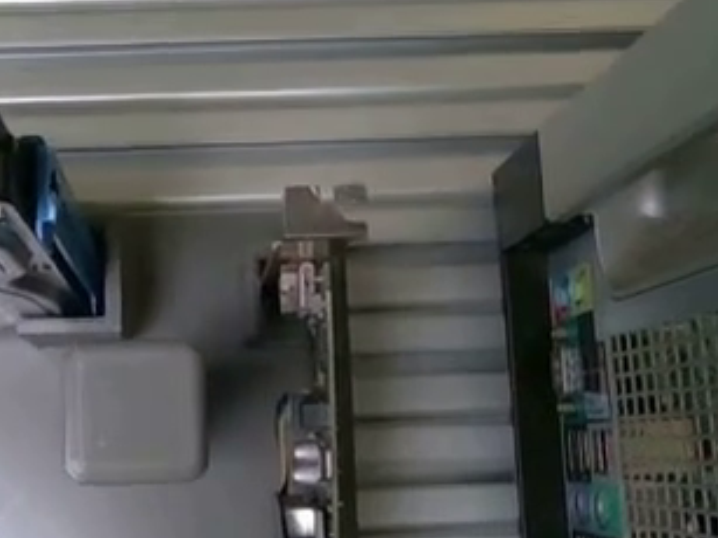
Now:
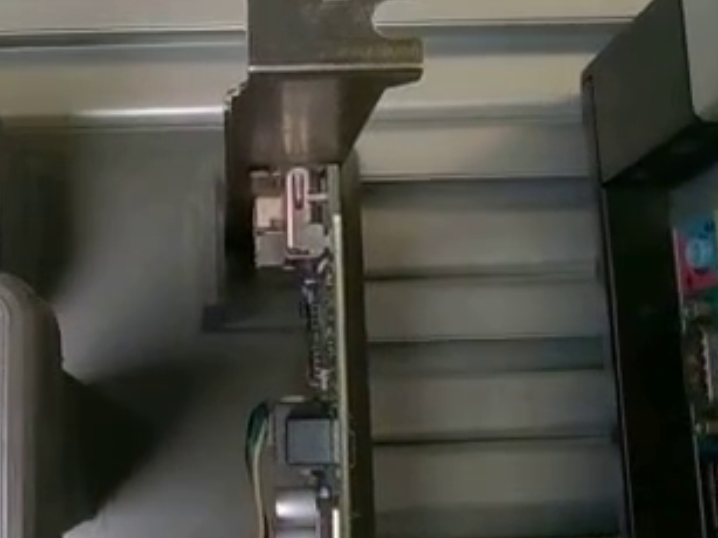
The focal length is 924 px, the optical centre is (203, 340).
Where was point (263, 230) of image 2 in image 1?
[285, 292]
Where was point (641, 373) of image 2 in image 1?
[528, 373]
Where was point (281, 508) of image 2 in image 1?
[298, 453]
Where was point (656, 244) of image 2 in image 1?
[538, 289]
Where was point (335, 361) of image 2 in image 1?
[327, 369]
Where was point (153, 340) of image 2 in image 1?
[209, 353]
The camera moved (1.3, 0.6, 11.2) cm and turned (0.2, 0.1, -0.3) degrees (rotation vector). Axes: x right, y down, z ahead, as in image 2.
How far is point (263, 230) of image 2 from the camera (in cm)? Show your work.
Same point in image 1: (285, 292)
Lens distortion: small
Corrected for the turn = (285, 292) rotated by (-0.2, -0.1, 0.3) degrees = (284, 296)
Disparity in y = 296 - 230 = 66 px
Pixels from centre = 296 - 340 = -44 px
Depth = (focal length · move down - pixels from centre · move ahead) / disparity = (924 · 0.6 - (-44) · 11.2) / 66 = (554.4 - (-492.8)) / 66 = 1047.2 / 66 = 15.9 cm
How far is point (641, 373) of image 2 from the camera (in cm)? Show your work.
Same point in image 1: (528, 373)
Lens distortion: small
Corrected for the turn = (528, 373) rotated by (-0.2, -0.1, 0.3) degrees = (526, 378)
Disparity in x = 526 - 641 = -115 px
Pixels from centre = 526 - 203 = 323 px
Depth = (focal length · move right - pixels from centre · move ahead) / disparity = (924 · 1.3 - 323 · 11.2) / (-115) = (1201.2 - 3617.6) / (-115) = -2416.4 / (-115) = 21.0 cm
